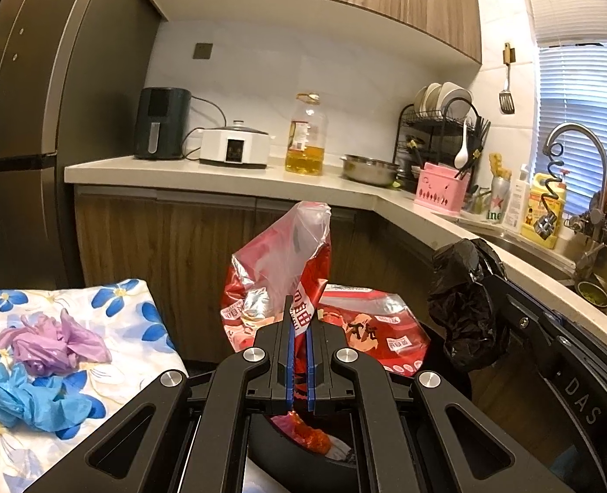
Roughly how far is the point at (296, 36) from the point at (175, 94) in the actual scene?
~656 millimeters

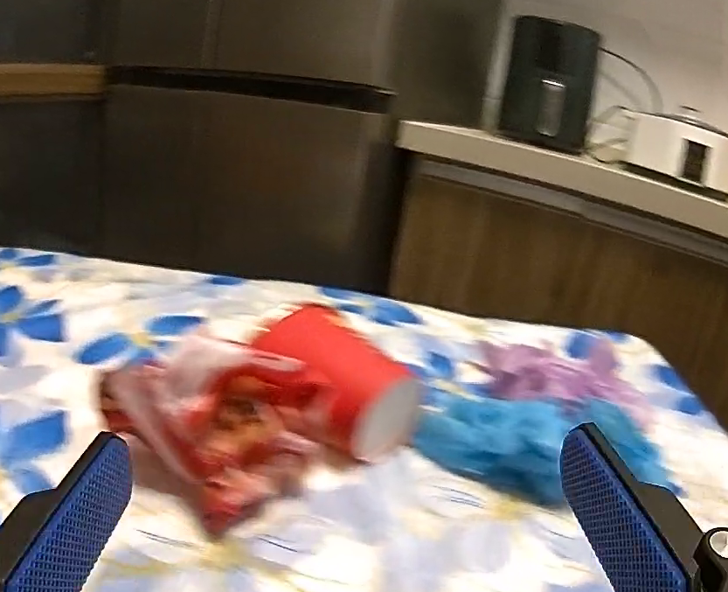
Roughly how far is the point at (97, 7) from the point at (480, 287) in the actual scene?
~1118 millimeters

